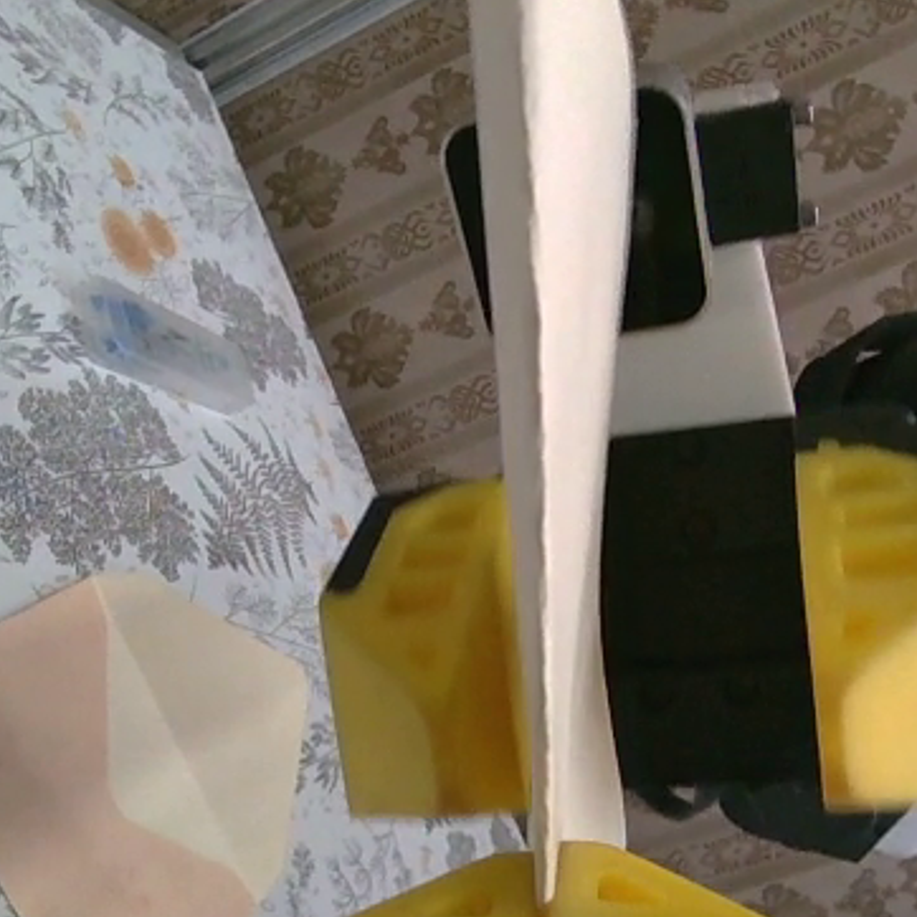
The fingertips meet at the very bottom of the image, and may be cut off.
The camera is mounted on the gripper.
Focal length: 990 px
Input: my fingertips and the flapped salmon-pink paper envelope @ (110, 738): how far apart (cm)? Use a full sentence.
Output: From the fingertips, the distance to the flapped salmon-pink paper envelope @ (110, 738) comes to 33.8cm.
